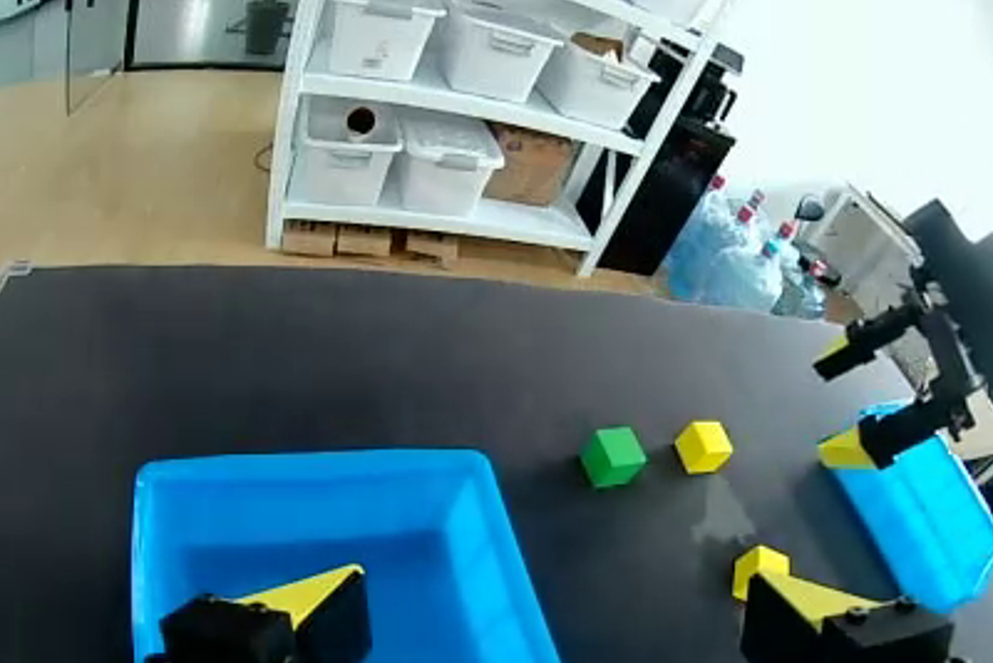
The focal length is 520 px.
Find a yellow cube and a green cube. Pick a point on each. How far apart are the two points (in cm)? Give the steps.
Yellow cube: at (706, 448), depth ≈ 38.9 cm
Green cube: at (611, 460), depth ≈ 34.4 cm
Difference across the image ≈ 7.8 cm
Depth difference = 38.9 - 34.4 = 4.5 cm
Straight-line distance = √(difference across the image² + depth difference²) = √(7.8² + 4.5²) = 9.0 cm
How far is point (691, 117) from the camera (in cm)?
159.9
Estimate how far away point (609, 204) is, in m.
1.740
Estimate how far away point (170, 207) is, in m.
1.338
